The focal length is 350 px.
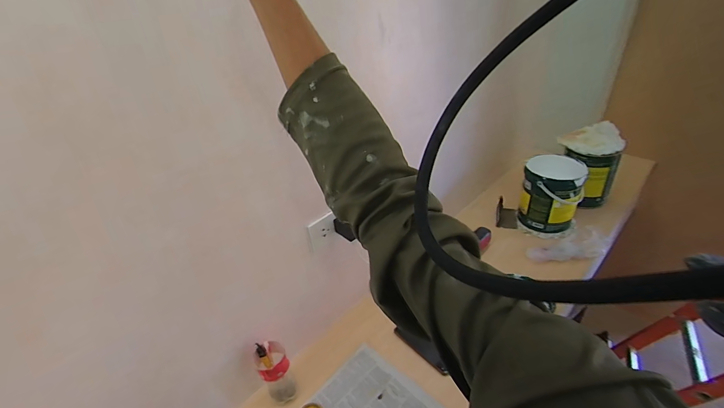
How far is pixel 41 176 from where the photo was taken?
1.388 ft

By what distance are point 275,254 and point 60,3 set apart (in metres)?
0.494

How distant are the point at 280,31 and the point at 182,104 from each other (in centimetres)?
26.9

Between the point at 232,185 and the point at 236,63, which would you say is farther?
the point at 232,185

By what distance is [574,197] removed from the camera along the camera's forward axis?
3.329ft

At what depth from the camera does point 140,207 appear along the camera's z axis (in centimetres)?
52.0

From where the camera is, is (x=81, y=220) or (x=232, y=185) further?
(x=232, y=185)

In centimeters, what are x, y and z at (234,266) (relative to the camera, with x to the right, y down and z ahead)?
(-25.2, 12.4, 68.1)

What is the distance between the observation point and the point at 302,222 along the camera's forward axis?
71.6 cm

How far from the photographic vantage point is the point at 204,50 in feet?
1.618

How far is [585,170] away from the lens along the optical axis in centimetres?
100.2

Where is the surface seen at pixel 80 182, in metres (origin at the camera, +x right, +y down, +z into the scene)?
(-0.370, -0.028, 0.454)

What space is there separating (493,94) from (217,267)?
1.080 meters

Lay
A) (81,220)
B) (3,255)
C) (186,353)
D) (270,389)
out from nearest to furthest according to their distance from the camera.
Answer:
1. (3,255)
2. (81,220)
3. (186,353)
4. (270,389)

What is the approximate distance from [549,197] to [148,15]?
1033 mm

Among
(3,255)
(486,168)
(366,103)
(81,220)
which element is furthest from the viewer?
(486,168)

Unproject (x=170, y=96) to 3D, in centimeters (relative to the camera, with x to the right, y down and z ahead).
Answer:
(-27.4, -15.4, 49.4)

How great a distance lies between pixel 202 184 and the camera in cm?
57.1

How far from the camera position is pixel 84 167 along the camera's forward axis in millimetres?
452

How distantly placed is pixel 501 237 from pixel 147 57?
1.021 meters

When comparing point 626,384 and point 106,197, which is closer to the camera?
point 626,384

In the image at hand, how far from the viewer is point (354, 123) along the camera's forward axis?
321 millimetres

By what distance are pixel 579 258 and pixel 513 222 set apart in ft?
0.806
